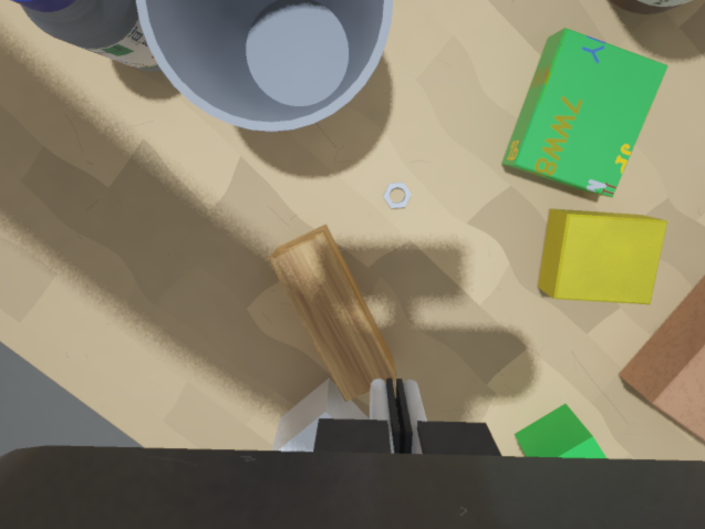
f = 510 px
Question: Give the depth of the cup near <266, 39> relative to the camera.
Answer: 10.1 in from the camera.

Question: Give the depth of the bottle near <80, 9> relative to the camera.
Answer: 7.0 in from the camera.

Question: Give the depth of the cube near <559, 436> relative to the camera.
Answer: 11.2 in from the camera.

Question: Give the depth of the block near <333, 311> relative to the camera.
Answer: 10.3 in from the camera.

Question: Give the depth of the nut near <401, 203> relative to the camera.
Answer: 10.7 in from the camera.

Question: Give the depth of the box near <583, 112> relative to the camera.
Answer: 9.6 in from the camera.

